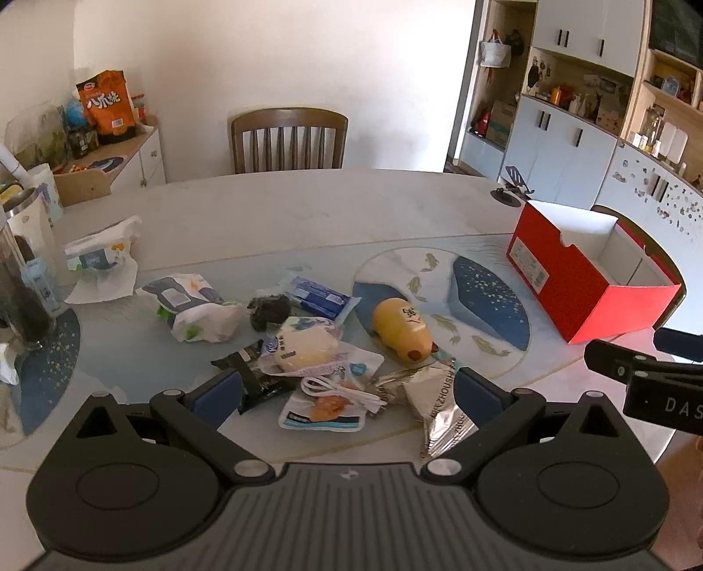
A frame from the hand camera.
Looking at this photo, what's the depth of the surface at x=401, y=308 in cm? Roughly is fine.
=> 33 centimeters.
Looking at this photo, what's the depth of the surface at x=418, y=417 in cm? Roughly is fine.
=> 27 centimeters.
Looking at this photo, what's the depth of the surface at x=191, y=273 in cm? Roughly is fine.
=> 41 centimeters.
Looking at this photo, what's the depth of the surface at x=415, y=116 in cm? Roughly is fine.
=> 130 centimeters.
Looking at this photo, what's the depth of the surface at x=436, y=454 in cm? Roughly is fine.
=> 25 centimeters.
